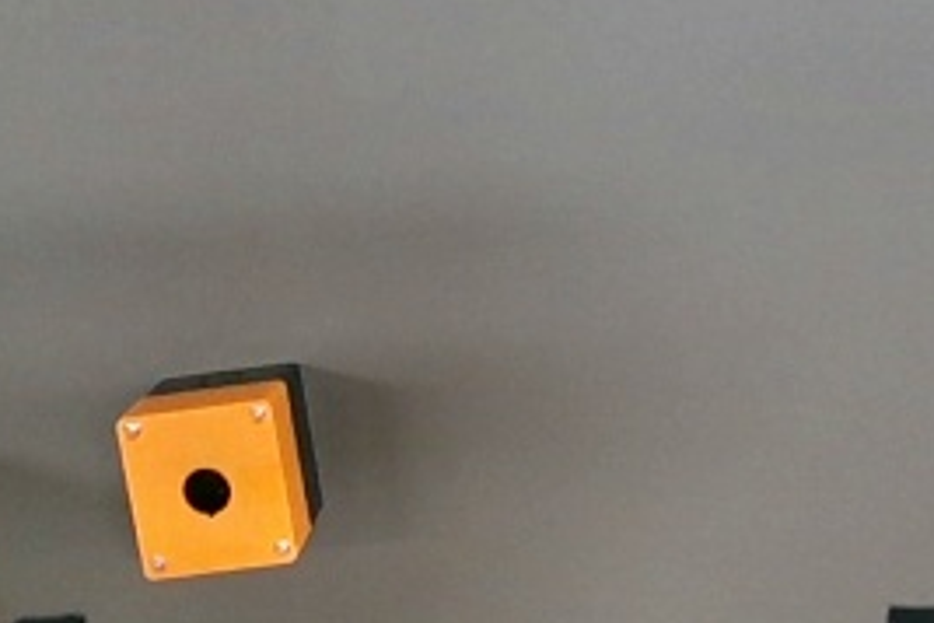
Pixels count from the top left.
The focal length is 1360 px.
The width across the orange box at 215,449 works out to 8.2 cm.
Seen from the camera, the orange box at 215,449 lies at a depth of 60.8 cm.
